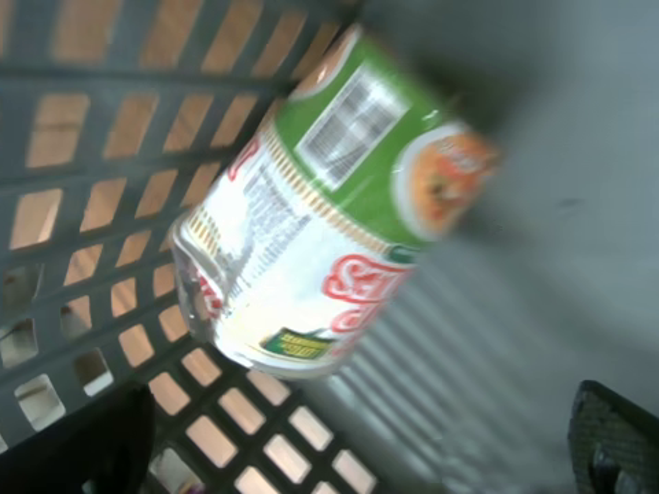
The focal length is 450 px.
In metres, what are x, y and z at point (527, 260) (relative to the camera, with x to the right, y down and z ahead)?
(0.086, 0.006, 0.188)

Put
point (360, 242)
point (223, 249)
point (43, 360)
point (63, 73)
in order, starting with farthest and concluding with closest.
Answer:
1. point (43, 360)
2. point (223, 249)
3. point (360, 242)
4. point (63, 73)

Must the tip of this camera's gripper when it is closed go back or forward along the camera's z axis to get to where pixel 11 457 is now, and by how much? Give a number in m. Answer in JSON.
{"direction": "back", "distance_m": 0.029}

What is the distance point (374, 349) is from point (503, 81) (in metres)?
0.151

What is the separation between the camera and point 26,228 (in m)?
0.146

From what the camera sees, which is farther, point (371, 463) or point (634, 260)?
point (371, 463)

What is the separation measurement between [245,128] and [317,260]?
0.250ft

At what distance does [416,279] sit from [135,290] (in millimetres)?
138

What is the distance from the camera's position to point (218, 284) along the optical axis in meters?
0.169

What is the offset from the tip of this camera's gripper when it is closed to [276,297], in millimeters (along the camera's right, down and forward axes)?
(-23, -17, 59)

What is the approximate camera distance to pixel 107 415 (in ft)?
0.263

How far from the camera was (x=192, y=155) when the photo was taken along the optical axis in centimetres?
17.9

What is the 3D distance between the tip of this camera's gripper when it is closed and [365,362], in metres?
0.163

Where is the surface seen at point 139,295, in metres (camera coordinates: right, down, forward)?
(-0.094, 0.024, 0.226)

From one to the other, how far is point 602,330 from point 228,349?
0.509 ft

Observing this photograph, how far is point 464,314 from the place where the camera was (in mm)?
212

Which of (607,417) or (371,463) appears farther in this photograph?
(371,463)

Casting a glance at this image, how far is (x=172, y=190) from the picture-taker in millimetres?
188

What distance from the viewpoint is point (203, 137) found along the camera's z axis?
0.575ft

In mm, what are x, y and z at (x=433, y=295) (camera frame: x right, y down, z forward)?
(51, 24, 217)

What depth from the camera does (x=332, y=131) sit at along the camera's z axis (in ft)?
0.452

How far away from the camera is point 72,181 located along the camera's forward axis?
0.472 feet

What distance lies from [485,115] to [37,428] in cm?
22.6

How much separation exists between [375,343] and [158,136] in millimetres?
153

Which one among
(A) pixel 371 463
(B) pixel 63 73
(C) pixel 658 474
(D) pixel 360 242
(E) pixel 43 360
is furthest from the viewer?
(A) pixel 371 463

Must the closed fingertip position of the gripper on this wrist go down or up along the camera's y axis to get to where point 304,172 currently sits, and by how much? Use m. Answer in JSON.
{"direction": "up", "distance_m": 0.057}

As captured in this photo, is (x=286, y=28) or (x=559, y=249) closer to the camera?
(x=286, y=28)
